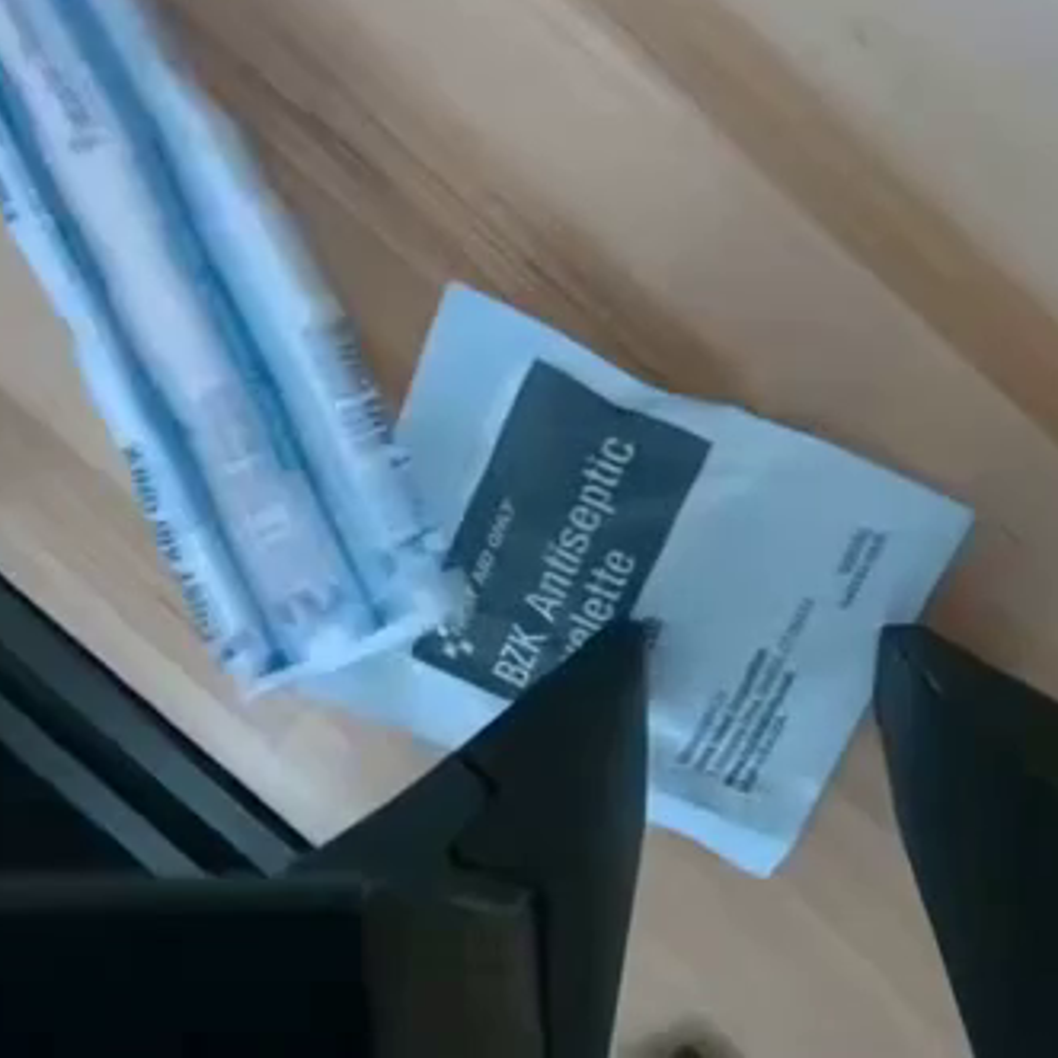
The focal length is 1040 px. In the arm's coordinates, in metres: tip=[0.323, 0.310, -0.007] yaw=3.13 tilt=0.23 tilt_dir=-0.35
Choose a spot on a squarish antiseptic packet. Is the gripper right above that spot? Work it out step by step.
Squarish antiseptic packet: pixel (669, 628)
Where the gripper would land: (777, 667)
Error right in the image: about -0.011 m
Error up in the image: about 0.006 m
Image right, in the arm's axes = (cos(yaw), sin(yaw)) = (cos(3.13), sin(3.13)) = (-1.000, 0.012)
Image up, in the arm's axes = (-sin(yaw), cos(yaw)) = (-0.012, -1.000)
Move = error right * image right + error up * image up = -0.011 * (-1.000, 0.012) + 0.006 * (-0.012, -1.000) = (0.011, -0.006) m
Goal = tip + move = (0.323, 0.310) + (0.011, -0.006) = (0.334, 0.304) m
Length of the move = sqrt(0.011^2 + (-0.006)^2) = 0.013 m
Lined up (within 0.02 m)? 0.013 < 0.02, so yes
